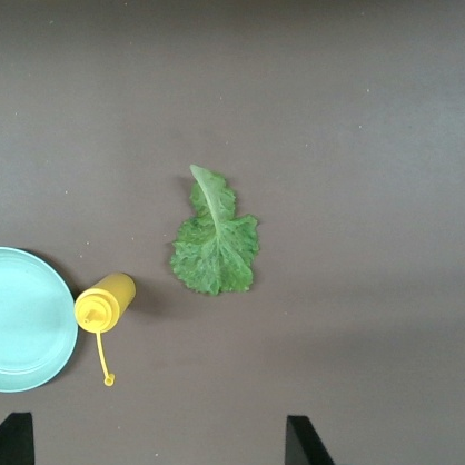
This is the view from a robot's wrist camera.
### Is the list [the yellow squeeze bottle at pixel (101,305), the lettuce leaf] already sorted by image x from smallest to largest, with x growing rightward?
yes

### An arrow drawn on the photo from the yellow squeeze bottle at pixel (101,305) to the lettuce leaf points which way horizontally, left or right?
right

